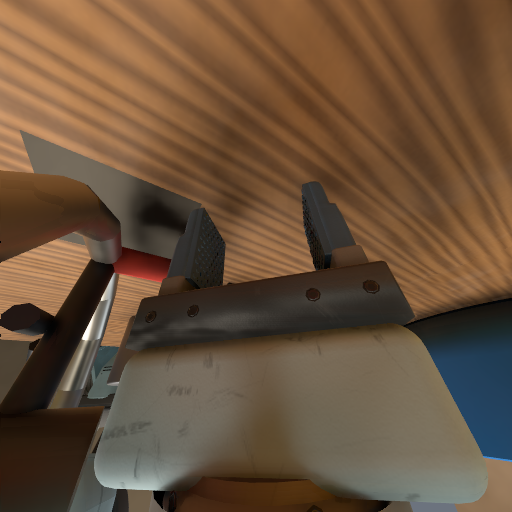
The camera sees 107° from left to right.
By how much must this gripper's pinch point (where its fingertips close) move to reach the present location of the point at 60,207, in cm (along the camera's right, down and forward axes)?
(-5.1, 1.3, -8.1)

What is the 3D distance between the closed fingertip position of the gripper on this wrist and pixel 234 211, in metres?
0.026

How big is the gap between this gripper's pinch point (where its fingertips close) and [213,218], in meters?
0.042

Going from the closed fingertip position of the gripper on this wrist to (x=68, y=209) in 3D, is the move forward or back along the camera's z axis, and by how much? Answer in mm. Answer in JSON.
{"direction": "back", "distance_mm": 78}

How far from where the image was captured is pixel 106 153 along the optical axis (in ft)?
0.355

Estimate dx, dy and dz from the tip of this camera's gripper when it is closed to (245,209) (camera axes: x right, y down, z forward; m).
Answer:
(-0.009, -0.010, 0.016)

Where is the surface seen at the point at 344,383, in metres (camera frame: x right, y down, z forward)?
(0.022, 0.031, 0.046)

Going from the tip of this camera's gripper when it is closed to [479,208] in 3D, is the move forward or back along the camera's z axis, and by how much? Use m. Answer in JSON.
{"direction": "forward", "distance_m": 0.024}

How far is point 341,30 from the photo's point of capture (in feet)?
0.244

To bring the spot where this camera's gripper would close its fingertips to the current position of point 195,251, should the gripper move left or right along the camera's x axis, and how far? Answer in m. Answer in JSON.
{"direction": "left", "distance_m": 0.033}

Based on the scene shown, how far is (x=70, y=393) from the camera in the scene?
0.498 feet

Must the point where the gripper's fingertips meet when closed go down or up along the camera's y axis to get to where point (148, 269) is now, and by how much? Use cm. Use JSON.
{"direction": "down", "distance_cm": 3.6}

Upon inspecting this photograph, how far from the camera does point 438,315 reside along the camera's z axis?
0.369 meters

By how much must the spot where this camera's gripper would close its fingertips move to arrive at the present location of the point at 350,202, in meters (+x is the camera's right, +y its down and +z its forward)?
(0.070, -0.015, 0.014)

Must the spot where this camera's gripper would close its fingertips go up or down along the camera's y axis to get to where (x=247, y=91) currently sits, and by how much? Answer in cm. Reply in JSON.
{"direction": "up", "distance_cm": 5.2}

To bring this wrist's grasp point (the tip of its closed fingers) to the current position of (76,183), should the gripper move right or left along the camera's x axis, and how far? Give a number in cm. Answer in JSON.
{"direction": "left", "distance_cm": 6.0}

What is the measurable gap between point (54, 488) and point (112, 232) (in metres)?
0.097

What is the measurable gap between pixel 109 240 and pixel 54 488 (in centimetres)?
9.8

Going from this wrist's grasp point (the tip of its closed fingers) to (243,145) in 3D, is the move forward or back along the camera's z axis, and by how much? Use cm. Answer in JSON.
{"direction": "back", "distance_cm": 2.1}

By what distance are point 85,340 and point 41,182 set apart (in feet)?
0.556
